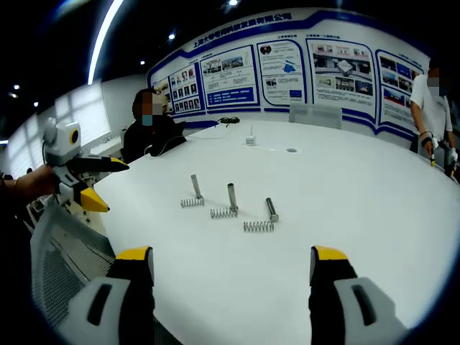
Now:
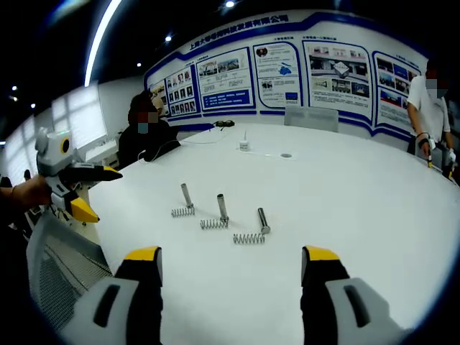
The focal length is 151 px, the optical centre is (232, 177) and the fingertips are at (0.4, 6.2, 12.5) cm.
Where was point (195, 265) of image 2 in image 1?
[204, 253]
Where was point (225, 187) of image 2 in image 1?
[233, 178]
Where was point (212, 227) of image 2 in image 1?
[222, 216]
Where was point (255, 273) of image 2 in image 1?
[265, 260]
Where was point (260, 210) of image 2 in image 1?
[268, 200]
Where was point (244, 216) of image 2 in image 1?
[253, 206]
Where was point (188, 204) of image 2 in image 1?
[197, 195]
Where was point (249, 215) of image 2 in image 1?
[257, 205]
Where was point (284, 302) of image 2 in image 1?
[291, 297]
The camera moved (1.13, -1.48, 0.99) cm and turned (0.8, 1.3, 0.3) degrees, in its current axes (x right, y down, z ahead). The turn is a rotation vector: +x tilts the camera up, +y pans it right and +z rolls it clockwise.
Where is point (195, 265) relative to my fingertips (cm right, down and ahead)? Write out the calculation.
Same point in image 1: (204, 253)
Lens distortion: too large to triangulate
Depth by eye ≈ 20.0 cm
Right of the camera ≈ -5.8 cm
Down from the camera ≈ 13.6 cm
Offset = (right, down, depth) - fingertips = (-5.8, 13.6, 20.0) - (0.4, 6.2, 12.5) = (-6.2, 7.4, 7.5) cm
Between the fingers? no
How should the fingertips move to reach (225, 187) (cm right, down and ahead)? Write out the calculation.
Same point in image 1: (233, 178)
Lens distortion: small
With the camera's turn undone = (233, 178) rotated by (-0.8, -1.3, -0.3) degrees = (230, 180)
Shift in y = 180 - 187 = -7 px, too small to triangulate
Depth by eye ≈ 39.1 cm
Right of the camera = (x - centre x) · depth / focal length = (225 - 232) · 39.1 / 151 = -1.8 cm
Down from the camera = (y - centre y) · depth / focal length = (187 - 177) · 39.1 / 151 = 2.6 cm
Offset = (right, down, depth) - fingertips = (-1.8, 2.6, 39.1) - (0.4, 6.2, 12.5) = (-2.2, -3.6, 26.6) cm
Between the fingers? no
